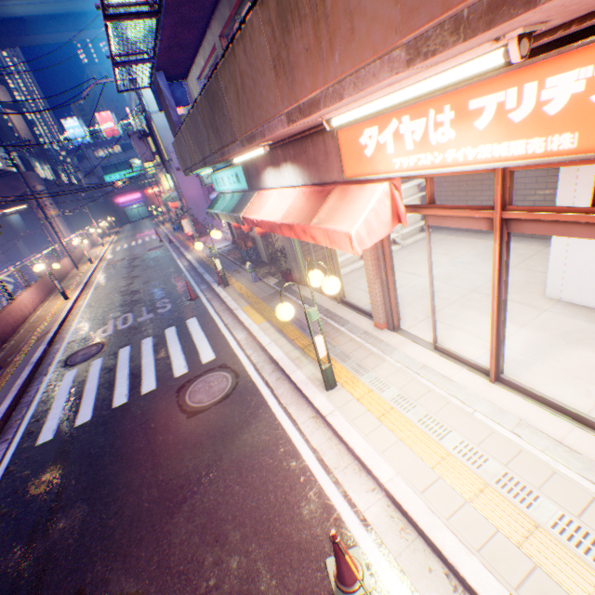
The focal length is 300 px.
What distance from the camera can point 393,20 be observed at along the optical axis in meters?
2.05

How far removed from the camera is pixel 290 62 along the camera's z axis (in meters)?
3.21

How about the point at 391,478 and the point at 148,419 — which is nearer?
the point at 391,478

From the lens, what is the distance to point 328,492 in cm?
399

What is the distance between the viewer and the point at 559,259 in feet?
18.5

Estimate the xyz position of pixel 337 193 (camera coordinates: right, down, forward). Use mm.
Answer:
(679, -1741, 4996)

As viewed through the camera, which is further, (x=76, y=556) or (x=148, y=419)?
(x=148, y=419)

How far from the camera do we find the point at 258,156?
7.61 metres

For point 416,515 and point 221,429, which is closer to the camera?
point 416,515

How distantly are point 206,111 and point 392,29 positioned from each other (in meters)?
5.36

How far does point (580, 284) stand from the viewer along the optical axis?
5.49 meters

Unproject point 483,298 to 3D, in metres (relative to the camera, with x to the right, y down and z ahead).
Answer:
(4.17, 0.03, 6.66)

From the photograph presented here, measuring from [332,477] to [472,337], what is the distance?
364cm

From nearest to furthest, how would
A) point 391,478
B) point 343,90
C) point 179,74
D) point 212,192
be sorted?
point 343,90 → point 391,478 → point 179,74 → point 212,192

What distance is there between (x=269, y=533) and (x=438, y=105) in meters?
5.28

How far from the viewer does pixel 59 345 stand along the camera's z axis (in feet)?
36.7

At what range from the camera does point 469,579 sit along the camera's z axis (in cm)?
277

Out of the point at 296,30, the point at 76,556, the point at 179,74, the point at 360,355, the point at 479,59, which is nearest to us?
the point at 479,59

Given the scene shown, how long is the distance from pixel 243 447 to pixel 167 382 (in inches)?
126

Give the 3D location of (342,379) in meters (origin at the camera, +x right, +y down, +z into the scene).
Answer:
(0.83, 1.52, 5.51)

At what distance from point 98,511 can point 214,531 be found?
2.12m

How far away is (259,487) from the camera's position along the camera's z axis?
429 centimetres

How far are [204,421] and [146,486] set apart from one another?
1325 millimetres
